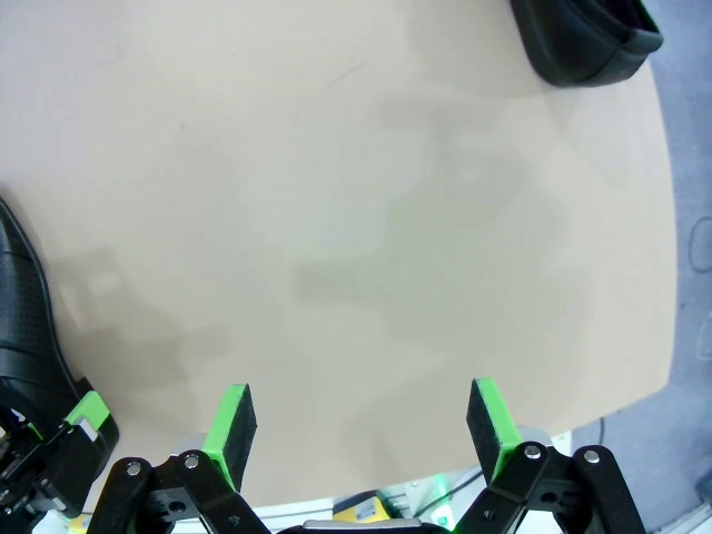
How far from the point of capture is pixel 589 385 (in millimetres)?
315

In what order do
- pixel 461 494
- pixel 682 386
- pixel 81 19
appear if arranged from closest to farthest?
pixel 81 19 → pixel 461 494 → pixel 682 386

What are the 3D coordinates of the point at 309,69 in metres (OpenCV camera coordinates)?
(-0.031, -0.138, 0.246)

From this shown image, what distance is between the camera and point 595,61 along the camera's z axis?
0.601 feet

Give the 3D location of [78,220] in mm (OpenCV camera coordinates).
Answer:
(-220, -43, 265)

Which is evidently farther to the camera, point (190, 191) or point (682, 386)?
point (682, 386)

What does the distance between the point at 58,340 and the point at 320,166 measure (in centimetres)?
27.9

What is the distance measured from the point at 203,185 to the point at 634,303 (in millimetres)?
363

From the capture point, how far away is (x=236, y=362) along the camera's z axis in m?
0.30

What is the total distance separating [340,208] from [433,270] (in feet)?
0.26

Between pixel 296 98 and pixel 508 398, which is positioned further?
pixel 508 398

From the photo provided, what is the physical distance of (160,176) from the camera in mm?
260

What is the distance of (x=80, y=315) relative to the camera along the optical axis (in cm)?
28.5

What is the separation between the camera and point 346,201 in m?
0.27

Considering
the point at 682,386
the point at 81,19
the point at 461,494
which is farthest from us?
the point at 682,386

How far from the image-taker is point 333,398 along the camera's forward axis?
307 mm

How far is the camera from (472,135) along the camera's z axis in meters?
0.26

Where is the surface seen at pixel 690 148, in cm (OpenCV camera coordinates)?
(126.2, -48.0, 109.3)

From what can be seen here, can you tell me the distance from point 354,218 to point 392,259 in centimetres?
3.9

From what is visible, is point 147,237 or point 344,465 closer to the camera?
point 147,237

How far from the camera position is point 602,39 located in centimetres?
16.6

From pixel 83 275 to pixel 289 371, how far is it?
187 mm

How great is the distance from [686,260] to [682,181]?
30.8 cm
